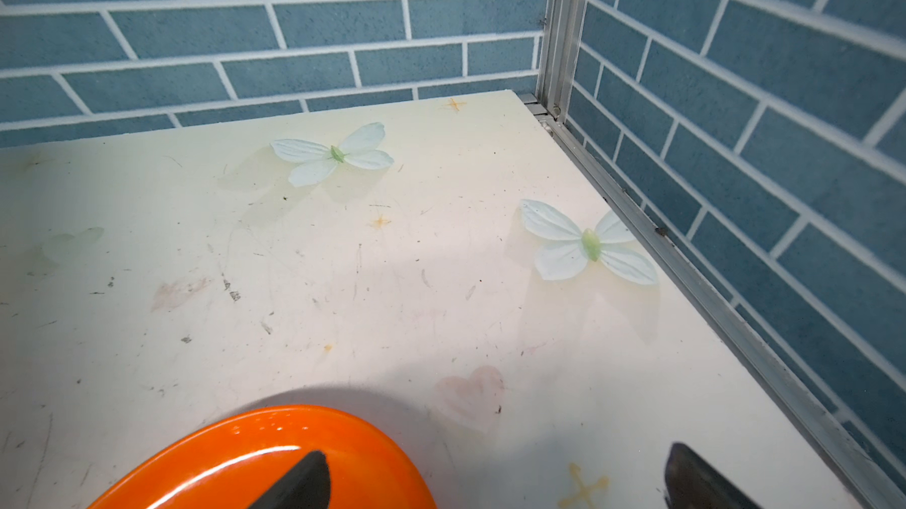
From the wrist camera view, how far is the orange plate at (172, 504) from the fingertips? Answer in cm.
13.9
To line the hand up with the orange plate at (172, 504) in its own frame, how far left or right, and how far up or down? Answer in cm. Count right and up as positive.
(-12.7, -5.2)
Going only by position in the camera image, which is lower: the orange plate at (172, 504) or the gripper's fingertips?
the orange plate at (172, 504)
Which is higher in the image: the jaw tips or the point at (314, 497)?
the jaw tips
